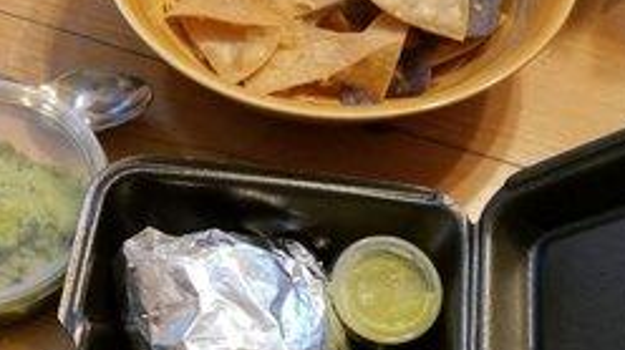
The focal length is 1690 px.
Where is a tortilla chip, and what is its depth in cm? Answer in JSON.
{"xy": [318, 56], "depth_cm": 72.2}
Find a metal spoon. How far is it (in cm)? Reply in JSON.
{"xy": [64, 89], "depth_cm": 76.2}
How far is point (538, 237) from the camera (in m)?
0.67
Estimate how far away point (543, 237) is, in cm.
66.5
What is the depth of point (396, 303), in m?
0.67
